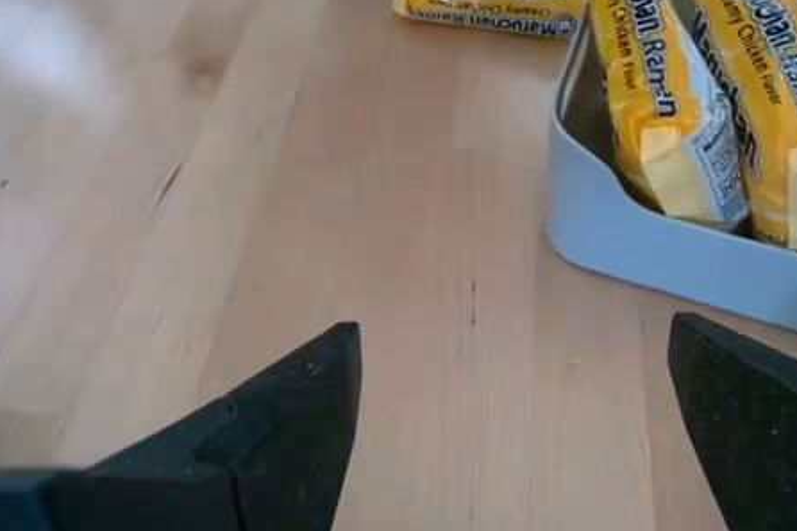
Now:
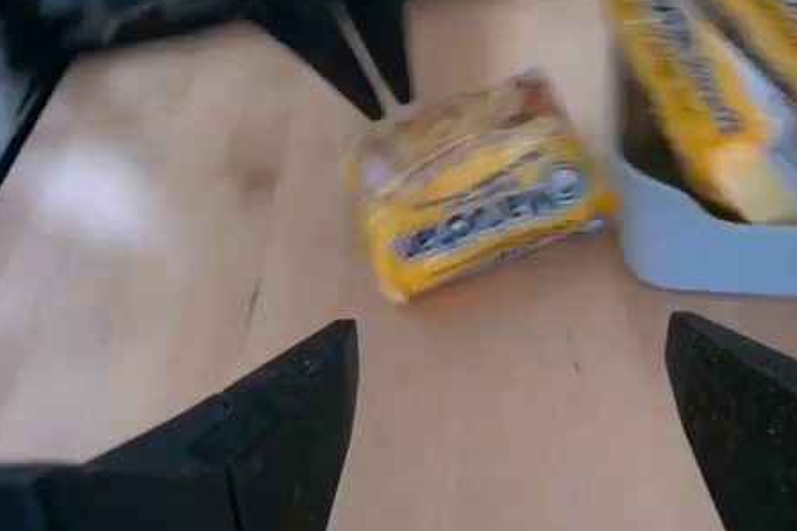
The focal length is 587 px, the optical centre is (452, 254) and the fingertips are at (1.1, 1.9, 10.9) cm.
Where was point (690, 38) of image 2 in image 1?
[654, 20]
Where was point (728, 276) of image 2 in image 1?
[635, 264]
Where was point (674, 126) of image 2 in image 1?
[616, 99]
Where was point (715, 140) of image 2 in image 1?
[650, 121]
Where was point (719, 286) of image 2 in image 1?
[623, 274]
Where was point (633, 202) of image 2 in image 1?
[561, 164]
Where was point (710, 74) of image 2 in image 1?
[662, 57]
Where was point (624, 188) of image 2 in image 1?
[556, 146]
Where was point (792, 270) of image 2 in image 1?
[694, 271]
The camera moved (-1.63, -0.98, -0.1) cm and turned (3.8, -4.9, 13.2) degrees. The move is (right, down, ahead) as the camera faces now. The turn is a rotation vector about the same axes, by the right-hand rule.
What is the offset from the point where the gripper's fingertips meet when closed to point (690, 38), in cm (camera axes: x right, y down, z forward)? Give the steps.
Same point in image 1: (654, 20)
Lens distortion: small
Corrected for the turn = (654, 20) rotated by (-3.8, 4.9, -13.2) degrees = (650, 12)
Parallax in x = 650 - 690 = -40 px
Pixels from centre = 650 - 452 = 198 px
Depth = (focal length · move right - pixels from centre · move ahead) / parallax = (587 · (-1.63) - 198 · (-0.1)) / (-40) = (-956.81 - (-19.8)) / (-40) = -937.01 / (-40) = 23.4 cm
Right of the camera = (x - centre x) · depth / focal length = (690 - 452) · 23.4 / 587 = 9.5 cm
Down from the camera = (y - centre y) · depth / focal length = (38 - 254) · 23.4 / 587 = -8.6 cm
From the fingertips = (right, down, depth) - fingertips = (9.5, -8.6, 23.4) - (1.1, 1.9, 10.9) = (8.4, -10.5, 12.5) cm
Is that point where the fingertips would close? no
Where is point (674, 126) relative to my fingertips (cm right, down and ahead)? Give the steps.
Same point in image 1: (616, 99)
Lens distortion: small
Corrected for the turn = (616, 99) rotated by (-3.8, 4.9, -13.2) degrees = (632, 97)
Parallax in x = 632 - 674 = -42 px
Pixels from centre = 632 - 452 = 180 px
Depth = (focal length · move right - pixels from centre · move ahead) / parallax = (587 · (-1.63) - 180 · (-0.1)) / (-42) = (-956.81 - (-18)) / (-42) = -938.81 / (-42) = 22.4 cm
Right of the camera = (x - centre x) · depth / focal length = (674 - 452) · 22.4 / 587 = 8.5 cm
Down from the camera = (y - centre y) · depth / focal length = (126 - 254) · 22.4 / 587 = -4.9 cm
From the fingertips = (right, down, depth) - fingertips = (8.5, -4.9, 22.4) - (1.1, 1.9, 10.9) = (7.4, -6.8, 11.5) cm
Is that point where the fingertips would close? no
